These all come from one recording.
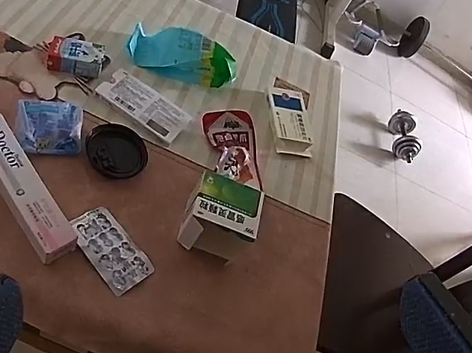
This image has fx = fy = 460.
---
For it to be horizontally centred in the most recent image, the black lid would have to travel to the right.
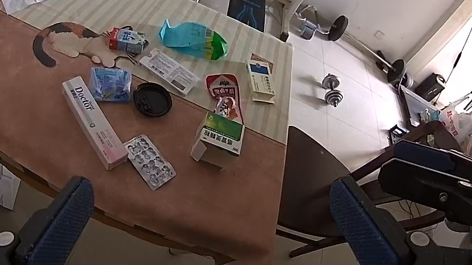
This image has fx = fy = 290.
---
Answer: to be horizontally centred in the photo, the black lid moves right.
